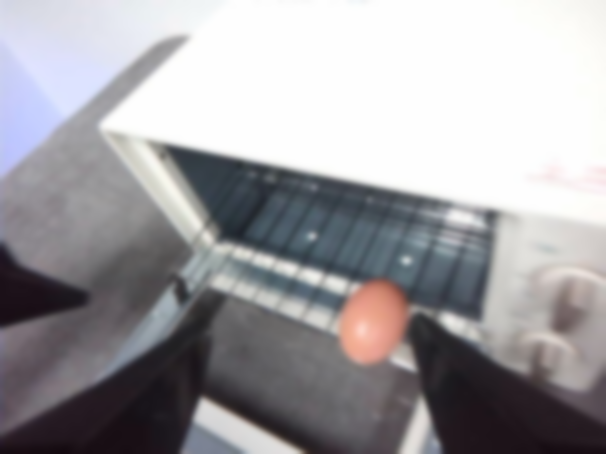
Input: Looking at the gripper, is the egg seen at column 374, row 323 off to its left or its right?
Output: Right.
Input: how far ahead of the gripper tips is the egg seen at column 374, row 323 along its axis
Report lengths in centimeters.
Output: 14.5 centimetres.
